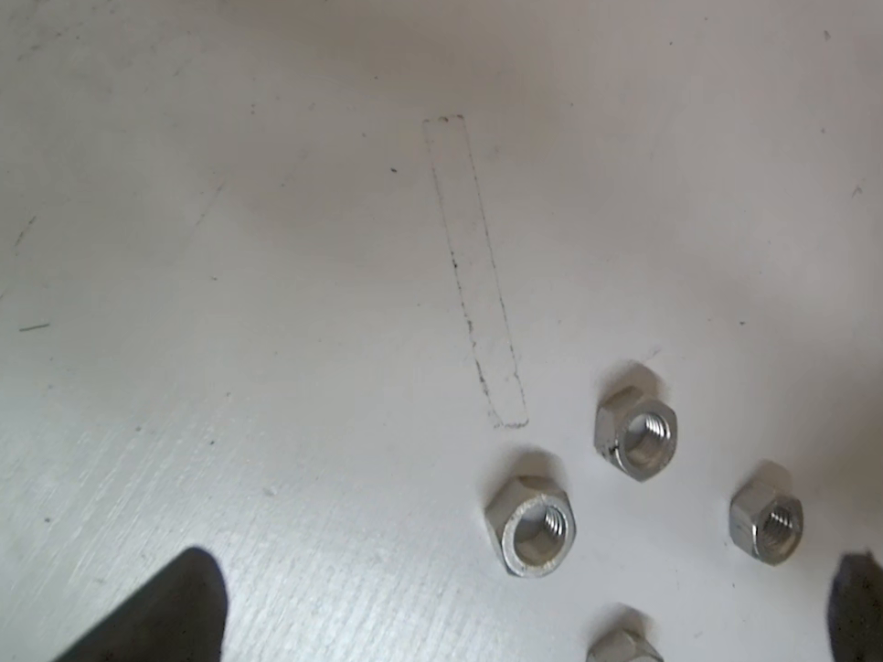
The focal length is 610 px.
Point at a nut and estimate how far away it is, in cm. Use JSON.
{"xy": [533, 527], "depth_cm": 18.4}
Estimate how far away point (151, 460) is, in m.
0.150
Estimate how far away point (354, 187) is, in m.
0.166
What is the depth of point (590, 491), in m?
0.202
